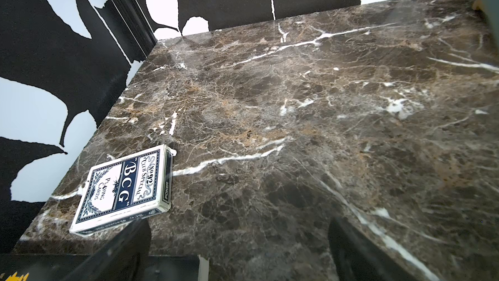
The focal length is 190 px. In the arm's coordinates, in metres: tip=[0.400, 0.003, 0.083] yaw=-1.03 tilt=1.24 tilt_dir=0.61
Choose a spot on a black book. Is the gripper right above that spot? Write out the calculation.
Black book: at (186, 278)
Spot straight below the gripper: (256, 256)
Error right in the picture ~ -0.047 m
Error up in the picture ~ -0.013 m
Picture right, in the arm's axes = (cos(yaw), sin(yaw)) = (cos(-1.03), sin(-1.03)) = (0.515, -0.857)
Picture up, in the arm's axes = (-sin(yaw), cos(yaw)) = (0.857, 0.515)
Move = error right * picture right + error up * picture up = -0.047 * (0.515, -0.857) + (-0.013) * (0.857, 0.515) = (-0.035, 0.034) m
Goal = tip + move = (0.400, 0.003) + (-0.035, 0.034) = (0.365, 0.037) m
Length of the move = sqrt((-0.035)**2 + 0.034**2) = 0.049 m
Lined up (within 0.02 m)? 0.049 >= 0.02, so no
